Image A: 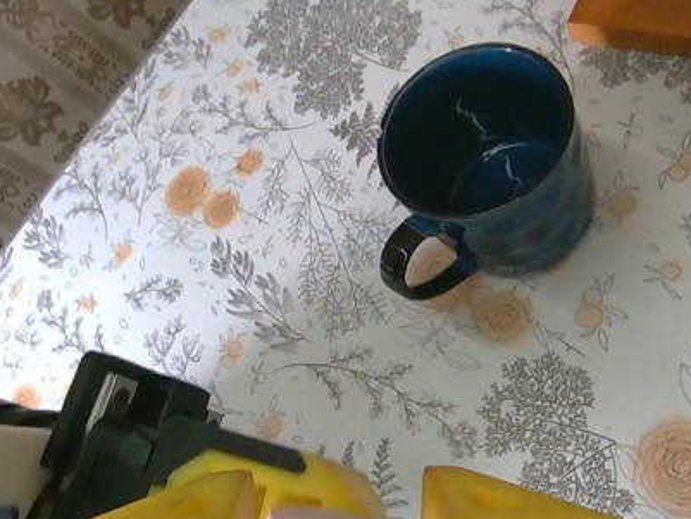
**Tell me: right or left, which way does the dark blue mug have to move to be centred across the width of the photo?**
left

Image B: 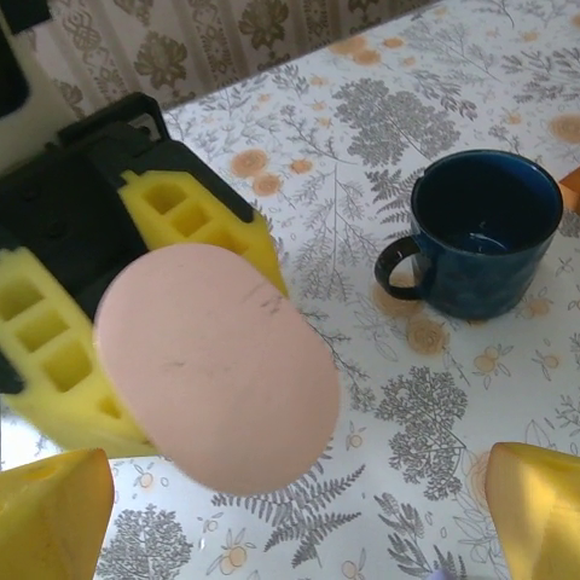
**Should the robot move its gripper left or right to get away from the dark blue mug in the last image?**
left

